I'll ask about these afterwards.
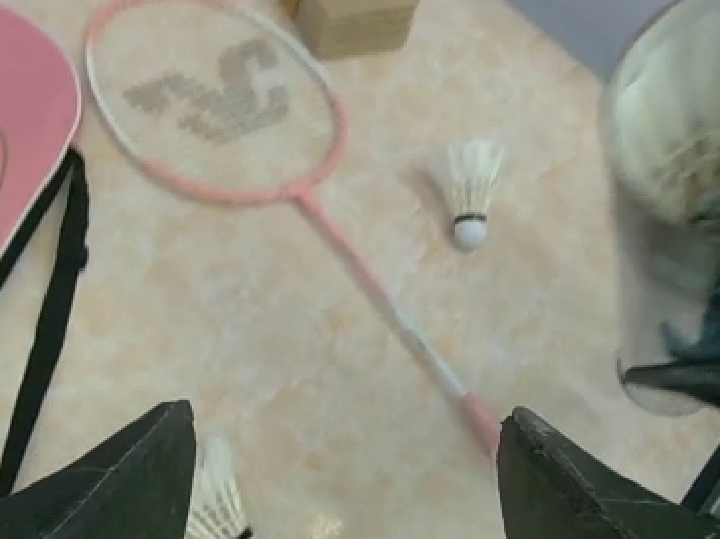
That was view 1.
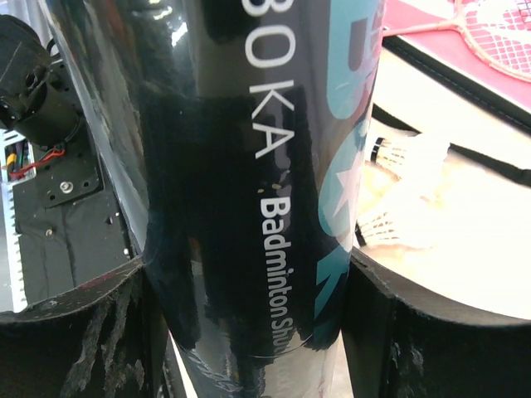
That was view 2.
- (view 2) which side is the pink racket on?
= right
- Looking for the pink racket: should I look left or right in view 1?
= left
